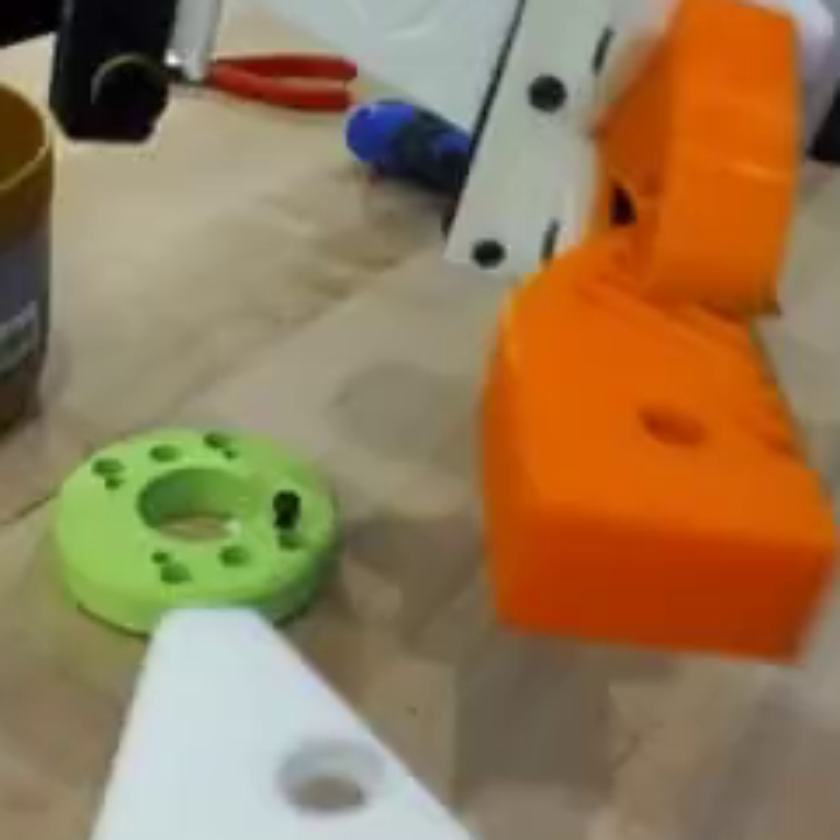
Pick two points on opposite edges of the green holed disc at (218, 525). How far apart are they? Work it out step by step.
Real size ≈ 8.5 cm
Edge pixels: (58, 538), (337, 516)
Size in pixels = √((337 − 58)² + (538 − 516)²) = 280 px
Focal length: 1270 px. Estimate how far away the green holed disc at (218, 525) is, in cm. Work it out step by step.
Distance from the camera = focal length × real size / size in pixels = 1270 × 8.5 / 280 = 38.6 cm
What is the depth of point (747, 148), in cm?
18.3
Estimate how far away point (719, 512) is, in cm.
14.6
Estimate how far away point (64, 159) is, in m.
0.644
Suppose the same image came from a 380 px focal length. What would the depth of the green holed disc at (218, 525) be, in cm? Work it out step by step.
Distance from the camera = focal length × real size / size in pixels = 380 × 8.5 / 280 = 11.5 cm
